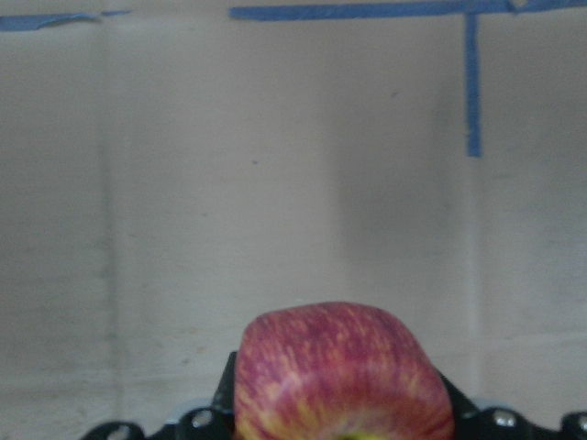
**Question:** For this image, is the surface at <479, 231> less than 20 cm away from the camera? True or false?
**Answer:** False.

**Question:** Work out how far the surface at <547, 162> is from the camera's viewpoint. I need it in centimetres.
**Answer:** 32.3 cm.

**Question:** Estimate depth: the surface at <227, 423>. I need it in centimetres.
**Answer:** 10.8 cm.

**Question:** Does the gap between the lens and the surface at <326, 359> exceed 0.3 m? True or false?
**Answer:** False.

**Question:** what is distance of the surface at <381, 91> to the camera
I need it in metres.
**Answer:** 0.310 m.

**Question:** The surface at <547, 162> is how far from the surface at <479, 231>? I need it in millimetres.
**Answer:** 75 mm.

